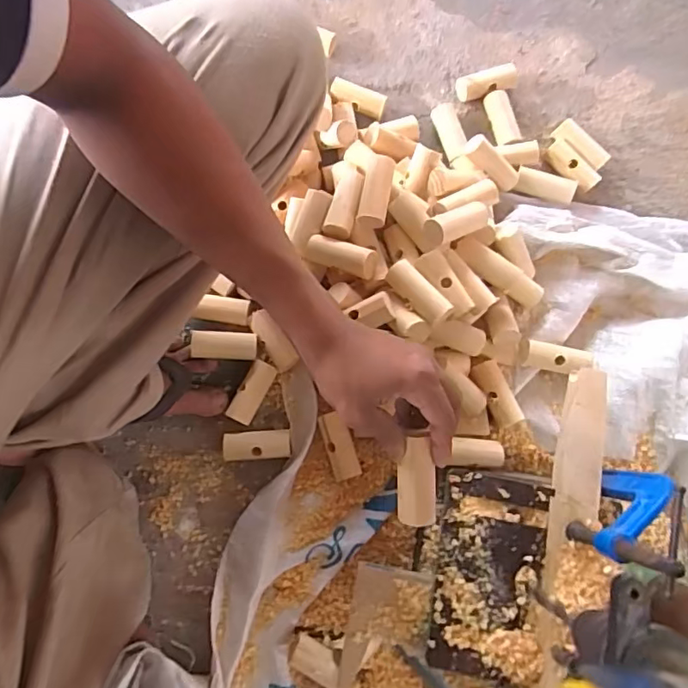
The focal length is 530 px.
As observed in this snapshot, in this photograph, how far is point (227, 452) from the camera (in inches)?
23.38

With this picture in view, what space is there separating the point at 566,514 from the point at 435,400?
0.570 ft

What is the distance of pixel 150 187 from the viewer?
1.143 feet

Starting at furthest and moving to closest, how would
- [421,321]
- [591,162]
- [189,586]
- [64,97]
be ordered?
1. [591,162]
2. [189,586]
3. [421,321]
4. [64,97]

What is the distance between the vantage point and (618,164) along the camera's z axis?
68.8 cm

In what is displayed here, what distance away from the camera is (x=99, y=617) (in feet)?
1.572

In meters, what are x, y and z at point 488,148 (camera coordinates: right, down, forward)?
(0.173, -0.237, 0.628)

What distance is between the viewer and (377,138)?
2.107 feet

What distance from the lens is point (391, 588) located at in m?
0.478

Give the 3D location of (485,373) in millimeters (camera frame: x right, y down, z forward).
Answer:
(160, 32, 608)

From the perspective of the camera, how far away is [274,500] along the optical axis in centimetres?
57.4

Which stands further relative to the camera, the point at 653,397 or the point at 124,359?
the point at 653,397

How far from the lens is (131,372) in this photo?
51.8 centimetres

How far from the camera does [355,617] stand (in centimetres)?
47.8

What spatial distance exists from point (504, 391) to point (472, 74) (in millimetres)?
419

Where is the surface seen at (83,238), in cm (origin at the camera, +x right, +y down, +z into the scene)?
(-19.0, -7.8, 37.7)

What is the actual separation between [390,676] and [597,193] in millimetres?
614

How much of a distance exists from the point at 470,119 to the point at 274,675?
2.328 feet

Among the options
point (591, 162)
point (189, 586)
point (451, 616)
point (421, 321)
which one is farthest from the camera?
point (591, 162)

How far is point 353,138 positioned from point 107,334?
36.4 cm

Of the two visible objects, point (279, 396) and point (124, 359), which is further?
point (279, 396)

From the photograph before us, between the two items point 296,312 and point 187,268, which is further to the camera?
point 187,268

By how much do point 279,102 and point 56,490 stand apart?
1.358ft
